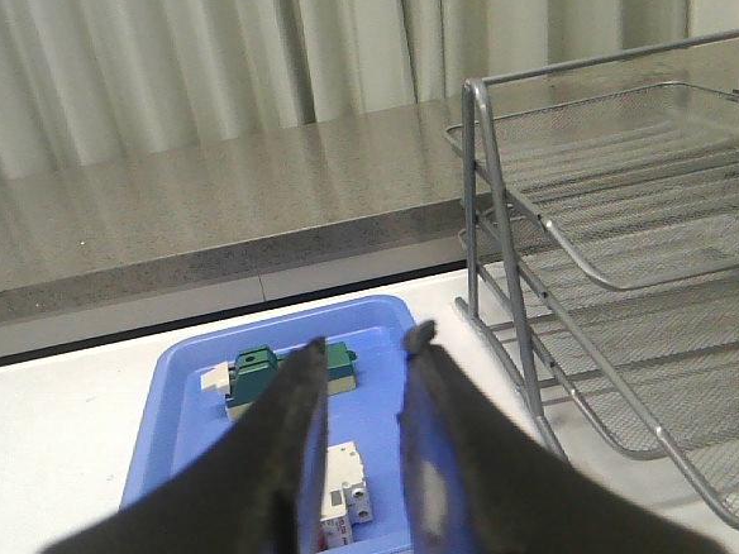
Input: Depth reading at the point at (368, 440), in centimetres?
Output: around 52.4 centimetres
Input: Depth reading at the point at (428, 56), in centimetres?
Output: around 123.9 centimetres
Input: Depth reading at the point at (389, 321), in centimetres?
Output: around 66.0 centimetres
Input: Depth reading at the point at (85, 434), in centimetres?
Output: around 59.9 centimetres
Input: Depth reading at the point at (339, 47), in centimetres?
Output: around 123.3 centimetres
